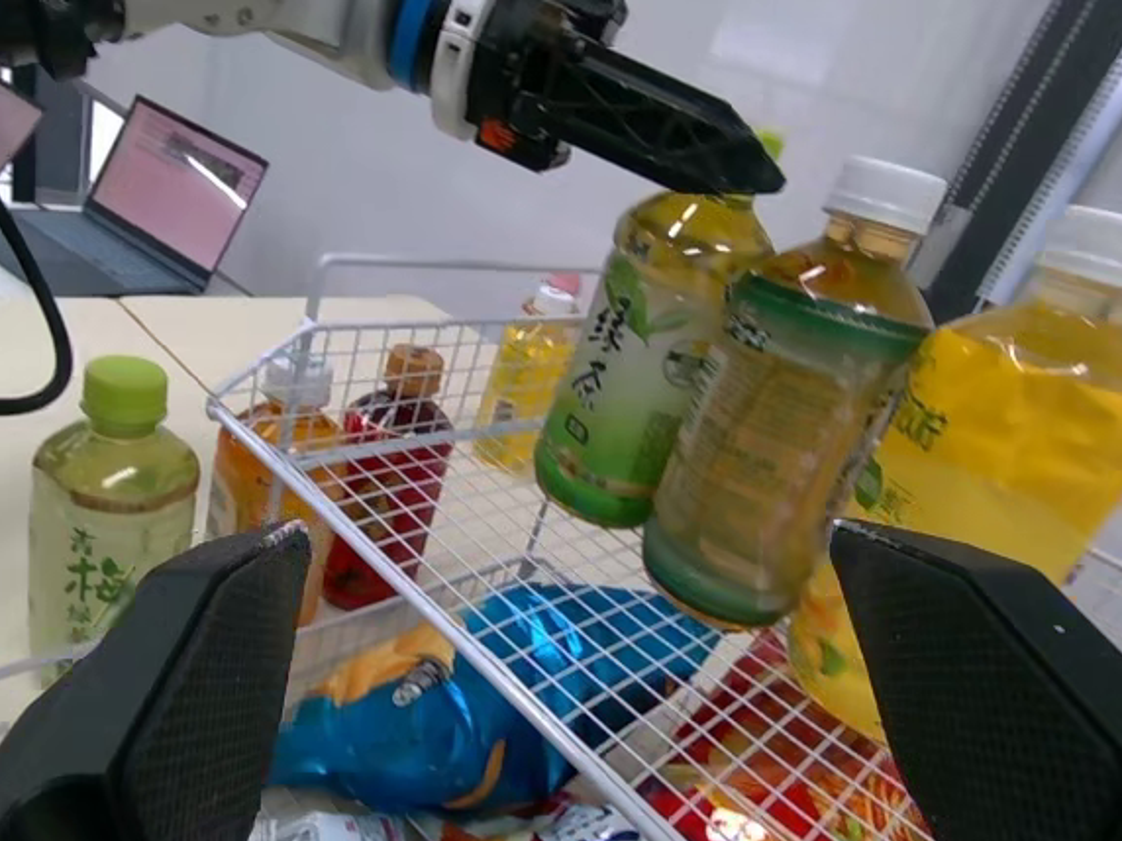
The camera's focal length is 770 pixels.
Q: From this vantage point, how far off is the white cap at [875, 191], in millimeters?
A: 218
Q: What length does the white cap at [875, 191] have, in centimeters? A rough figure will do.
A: 3
